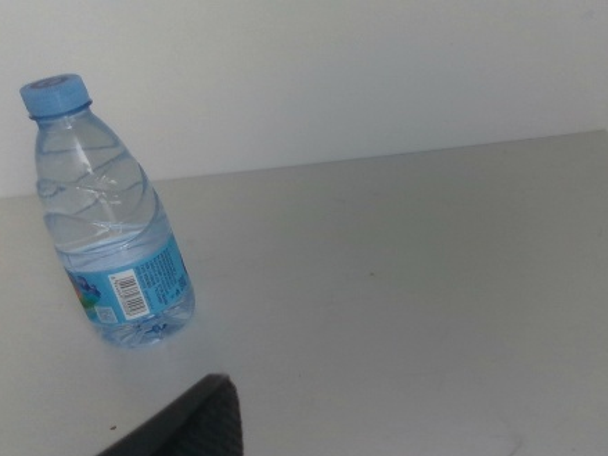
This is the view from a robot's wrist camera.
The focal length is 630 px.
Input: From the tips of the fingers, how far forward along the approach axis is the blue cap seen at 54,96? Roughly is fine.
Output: Approximately 24cm.
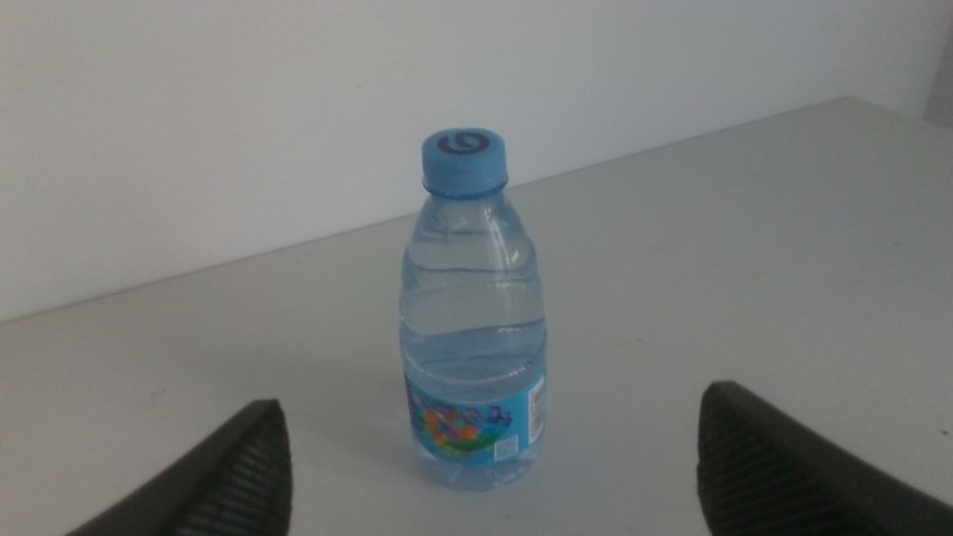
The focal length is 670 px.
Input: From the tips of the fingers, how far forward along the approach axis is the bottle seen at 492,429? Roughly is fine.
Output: Approximately 14cm.
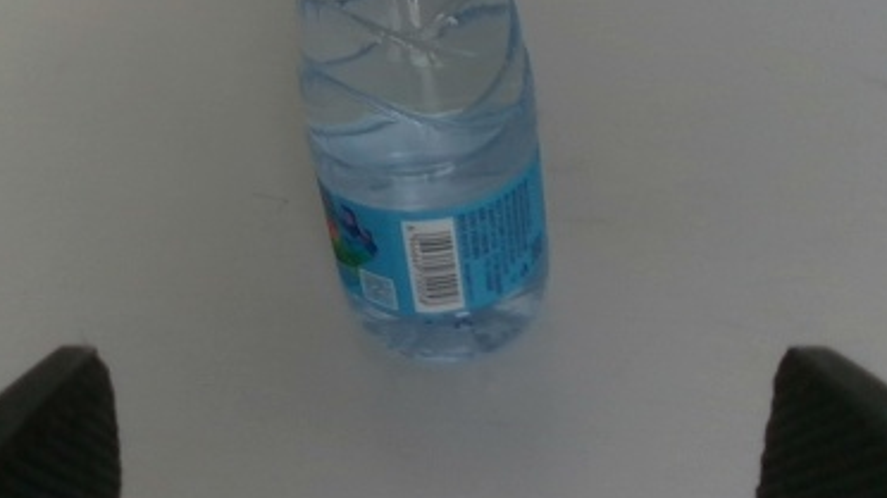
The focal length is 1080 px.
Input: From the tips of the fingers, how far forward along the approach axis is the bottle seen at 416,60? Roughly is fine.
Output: Approximately 15cm.
